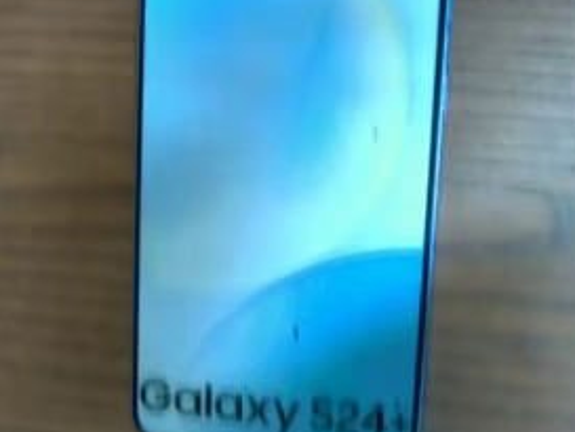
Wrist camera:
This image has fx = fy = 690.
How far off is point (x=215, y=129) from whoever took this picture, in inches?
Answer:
About 7in.
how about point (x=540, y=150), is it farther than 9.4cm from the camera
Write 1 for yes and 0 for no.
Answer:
1
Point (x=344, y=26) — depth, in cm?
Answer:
The camera is 16cm from point (x=344, y=26).
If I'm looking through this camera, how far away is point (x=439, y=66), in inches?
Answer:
The depth is 6in.
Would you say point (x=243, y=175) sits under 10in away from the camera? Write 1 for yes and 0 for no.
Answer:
1
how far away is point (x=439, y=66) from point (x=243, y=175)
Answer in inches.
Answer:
Just about 2in.
